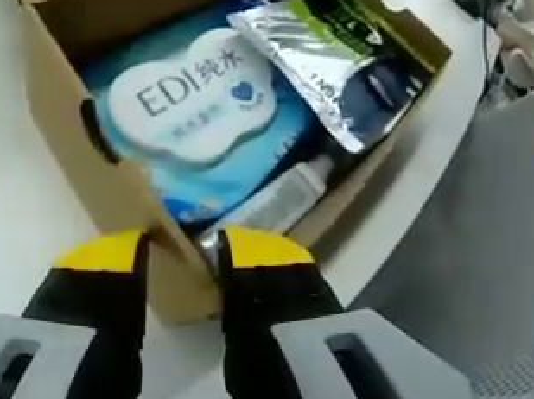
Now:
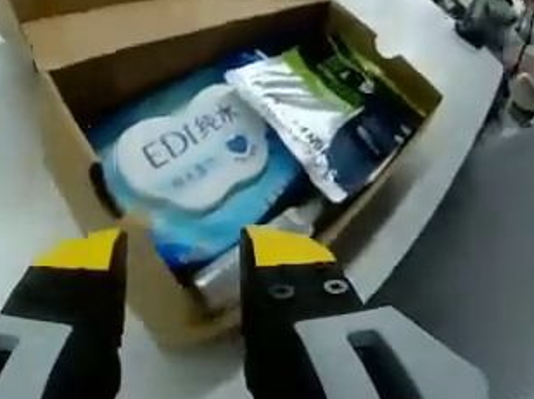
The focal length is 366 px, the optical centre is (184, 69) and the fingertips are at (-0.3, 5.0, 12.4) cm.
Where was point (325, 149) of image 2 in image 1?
[336, 97]
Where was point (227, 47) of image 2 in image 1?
out of view
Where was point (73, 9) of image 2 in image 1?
out of view
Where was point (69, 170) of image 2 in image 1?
[58, 114]
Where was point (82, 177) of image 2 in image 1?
[71, 120]
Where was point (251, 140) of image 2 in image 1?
[257, 88]
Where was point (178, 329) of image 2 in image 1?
[184, 297]
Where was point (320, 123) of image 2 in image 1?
[330, 70]
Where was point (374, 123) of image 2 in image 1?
[385, 73]
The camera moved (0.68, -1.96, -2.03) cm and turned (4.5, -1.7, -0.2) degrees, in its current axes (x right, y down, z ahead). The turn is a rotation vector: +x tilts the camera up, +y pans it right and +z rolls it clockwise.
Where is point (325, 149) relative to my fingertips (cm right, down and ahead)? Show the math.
Match in image 1: (336, 97)
Lens distortion: large, but it mostly cancels out here
With the camera's turn undone = (336, 97) rotated by (-4.5, 1.7, 0.2) degrees = (350, 127)
Parallax in x = 350 - 325 = 25 px
Pixels from centre = 350 - 184 = 166 px
Depth = (focal length * move right - pixels from centre * move ahead) / parallax = (366 * 0.68 - 166 * (-2.03)) / 25 = (248.88 - (-336.98)) / 25 = 585.86 / 25 = 23.4 cm
Right of the camera: about 9.6 cm
Down from the camera: about 5.5 cm
From the fingertips = (right, down, depth) - fingertips = (9.6, 5.5, 23.4) - (-0.3, 5.0, 12.4) = (9.9, 0.5, 11.0) cm
Between the fingers? no
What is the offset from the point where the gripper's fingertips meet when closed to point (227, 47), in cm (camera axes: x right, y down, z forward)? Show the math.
Match in image 1: out of view, so can't triangulate
Depth: about 28.3 cm
Right of the camera = (x - centre x) * depth / focal length = (227 - 184) * 28.3 / 366 = 3.3 cm
Down from the camera = (y - centre y) * depth / focal length = (47 - 69) * 28.3 / 366 = -1.7 cm
From the fingertips = (right, down, depth) - fingertips = (3.3, -1.7, 28.3) - (-0.3, 5.0, 12.4) = (3.6, -6.7, 15.9) cm
Between the fingers? no
